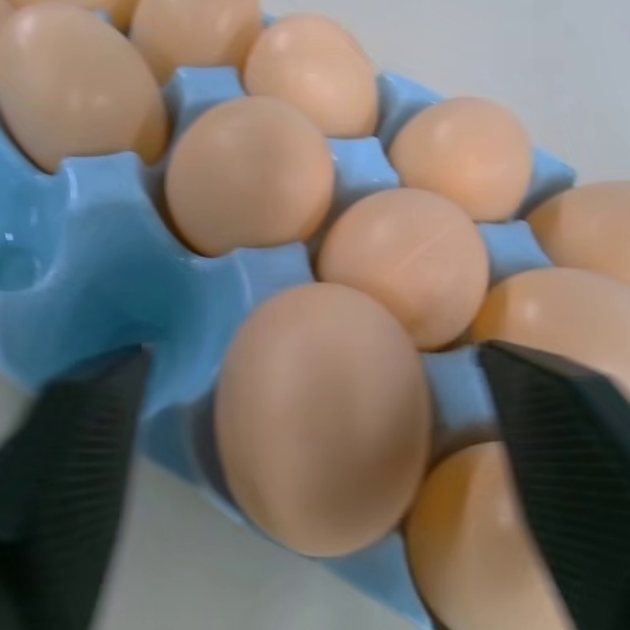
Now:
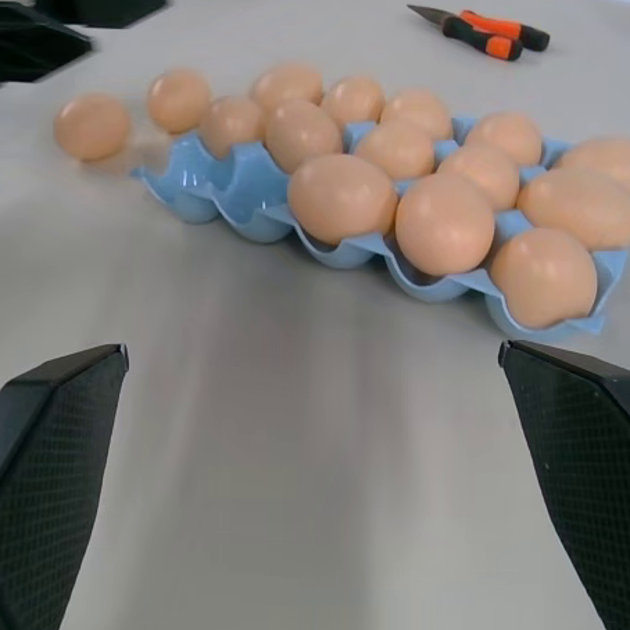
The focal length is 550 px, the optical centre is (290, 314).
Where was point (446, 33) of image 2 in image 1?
out of view
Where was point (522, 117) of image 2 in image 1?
[503, 115]
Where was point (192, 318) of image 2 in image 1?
out of view
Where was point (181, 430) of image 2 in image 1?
out of view
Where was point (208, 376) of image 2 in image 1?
out of view
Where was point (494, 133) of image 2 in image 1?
[450, 143]
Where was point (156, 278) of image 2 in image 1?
out of view
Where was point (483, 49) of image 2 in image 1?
out of view
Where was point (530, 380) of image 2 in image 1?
on the gripper
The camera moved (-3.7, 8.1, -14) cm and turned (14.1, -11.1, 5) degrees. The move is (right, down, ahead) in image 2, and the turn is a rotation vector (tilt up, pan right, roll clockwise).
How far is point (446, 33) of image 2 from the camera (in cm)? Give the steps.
Match in image 1: out of view, so can't triangulate
Depth ~ 53.5 cm
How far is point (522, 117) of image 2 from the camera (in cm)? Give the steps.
Match in image 1: (503, 115)
Lens distortion: small
Without the rotation = (503, 115) rotated by (-14.1, 11.1, -5) degrees = (605, 224)
Parallax in y = 224 - 117 = 107 px
Pixels from centre = 224 - 314 = -90 px
Depth = (focal length * move down - pixels from centre * move ahead) / parallax = (550 * 8.1 - (-90) * (-14)) / 107 = (4455 - 1260) / 107 = 3195 / 107 = 29.9 cm
